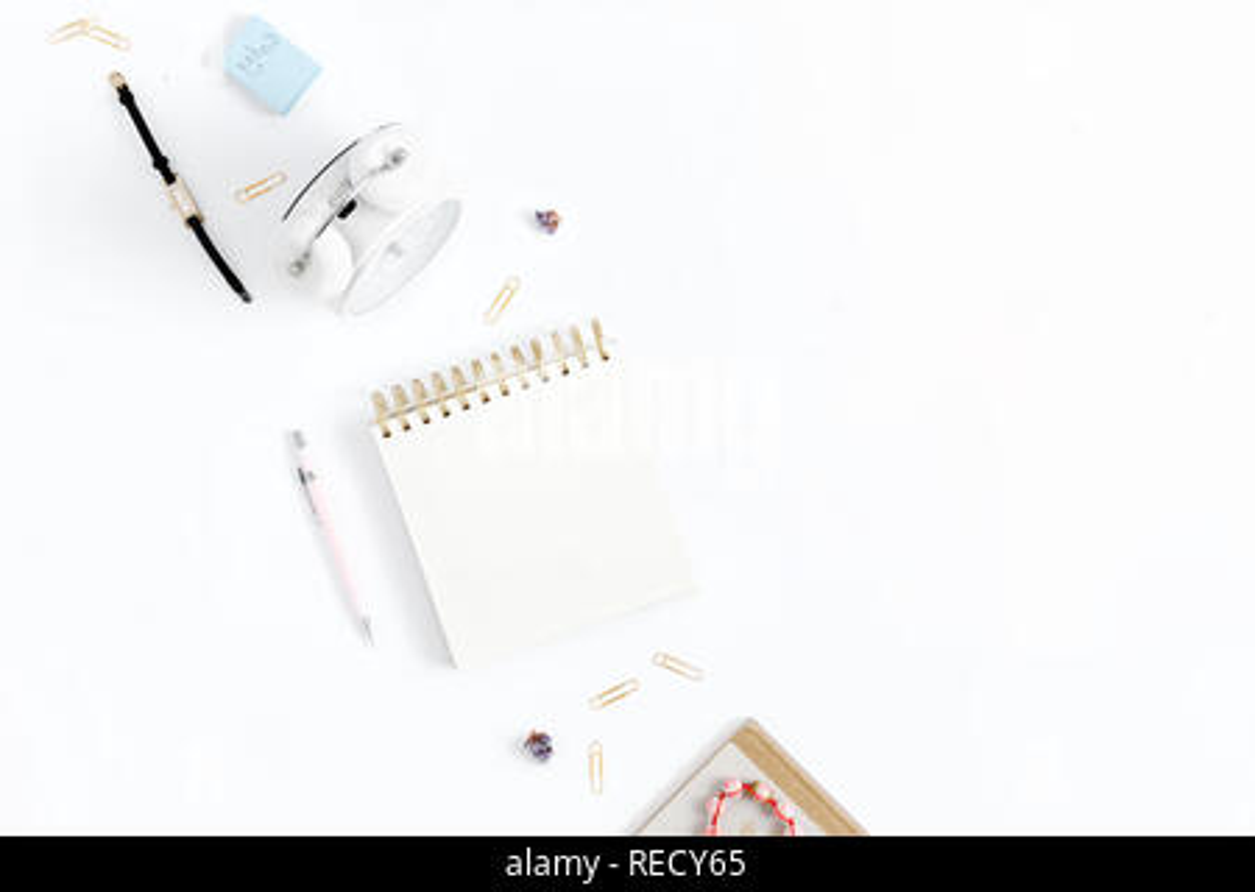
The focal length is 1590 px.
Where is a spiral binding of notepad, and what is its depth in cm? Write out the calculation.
Location: (486, 380)
Endpoints: (375, 416), (603, 338)
Size in the image = √((603 − 375)² + (416 − 338)²) = 241 px
Real size ≈ 15.1 cm
Depth = focal length × real size / size in the image = 1590 × 15.1 / 241 = 99.6 cm
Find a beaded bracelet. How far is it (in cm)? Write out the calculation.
Location: (754, 795)
Endpoints: (706, 804), (793, 809)
Size in the image = √((793 − 706)² + (809 − 804)²) = 87 px
Real size ≈ 5.5 cm
Depth = focal length × real size / size in the image = 1590 × 5.5 / 87 = 100.5 cm
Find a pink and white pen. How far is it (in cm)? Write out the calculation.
Location: (330, 533)
Endpoints: (294, 430), (369, 642)
Size in the image = √((369 − 294)² + (642 − 430)²) = 225 px
Real size ≈ 13.9 cm
Depth = focal length × real size / size in the image = 1590 × 13.9 / 225 = 98.2 cm
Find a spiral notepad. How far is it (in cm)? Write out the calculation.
Location: (528, 494)
Endpoints: (478, 360), (578, 628)
Size in the image = √((578 − 478)² + (628 − 360)²) = 286 px
Real size ≈ 17.9 cm
Depth = focal length × real size / size in the image = 1590 × 17.9 / 286 = 99.5 cm
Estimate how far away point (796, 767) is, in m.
1.02
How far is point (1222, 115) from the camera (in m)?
1.05
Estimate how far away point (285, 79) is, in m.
0.97
